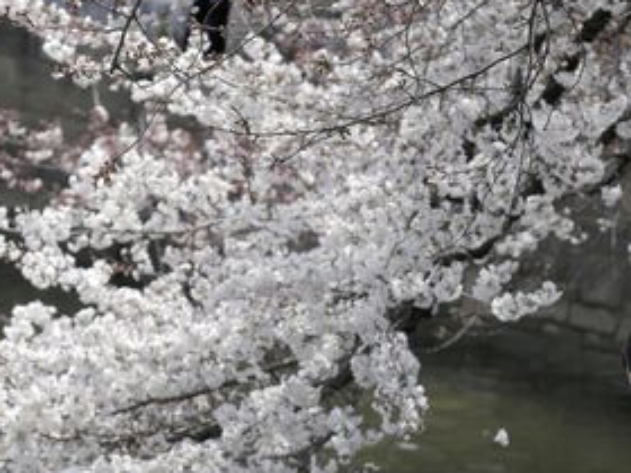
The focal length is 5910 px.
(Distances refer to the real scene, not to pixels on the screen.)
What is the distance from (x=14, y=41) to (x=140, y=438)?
16904mm

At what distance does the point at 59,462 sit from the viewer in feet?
73.1

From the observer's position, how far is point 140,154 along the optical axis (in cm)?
2385

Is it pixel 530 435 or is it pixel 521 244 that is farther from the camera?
pixel 530 435

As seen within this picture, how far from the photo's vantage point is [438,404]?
103ft

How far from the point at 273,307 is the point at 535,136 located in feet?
6.28

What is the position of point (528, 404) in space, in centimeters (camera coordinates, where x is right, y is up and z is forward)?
(113, -89, 3145)

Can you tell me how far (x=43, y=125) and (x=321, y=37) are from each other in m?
14.7

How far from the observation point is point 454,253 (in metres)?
21.3

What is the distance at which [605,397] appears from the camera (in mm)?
31476

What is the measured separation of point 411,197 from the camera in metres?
21.1

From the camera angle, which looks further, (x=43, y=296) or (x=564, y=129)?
(x=43, y=296)

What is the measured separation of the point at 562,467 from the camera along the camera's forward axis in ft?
95.6

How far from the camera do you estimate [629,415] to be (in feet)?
101

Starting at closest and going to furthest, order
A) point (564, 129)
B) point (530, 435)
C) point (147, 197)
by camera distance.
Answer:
1. point (564, 129)
2. point (147, 197)
3. point (530, 435)

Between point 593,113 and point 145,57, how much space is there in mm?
1848

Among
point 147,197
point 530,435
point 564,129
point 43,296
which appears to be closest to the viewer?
point 564,129

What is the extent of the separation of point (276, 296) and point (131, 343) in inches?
37.0

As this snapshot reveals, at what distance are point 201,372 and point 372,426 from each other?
25.7 ft

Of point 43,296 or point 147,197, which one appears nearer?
point 147,197

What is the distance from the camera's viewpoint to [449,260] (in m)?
21.6

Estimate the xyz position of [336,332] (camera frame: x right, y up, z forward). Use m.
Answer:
(0.08, -0.35, 21.67)

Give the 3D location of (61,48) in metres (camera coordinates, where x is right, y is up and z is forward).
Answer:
(-0.95, 0.70, 22.13)
